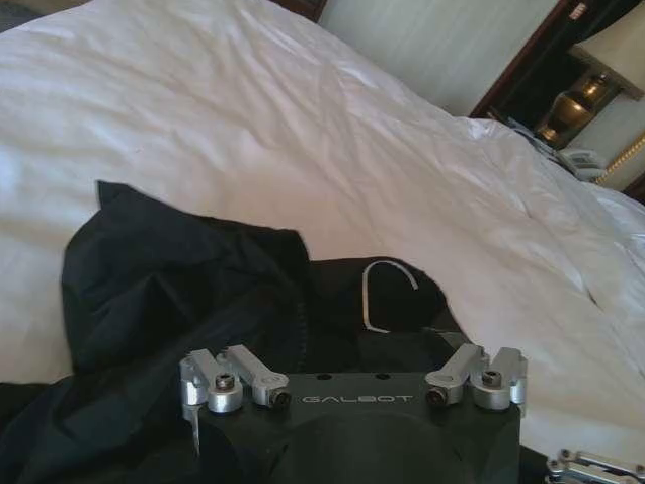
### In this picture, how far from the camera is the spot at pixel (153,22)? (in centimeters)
67.7 cm.

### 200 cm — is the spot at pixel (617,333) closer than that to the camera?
Yes.

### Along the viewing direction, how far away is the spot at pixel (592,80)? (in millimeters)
2097 mm.

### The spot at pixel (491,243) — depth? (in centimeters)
73.7 cm.

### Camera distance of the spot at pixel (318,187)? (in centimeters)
53.7 cm.

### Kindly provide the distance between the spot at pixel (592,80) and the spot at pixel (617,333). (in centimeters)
193.2 cm.

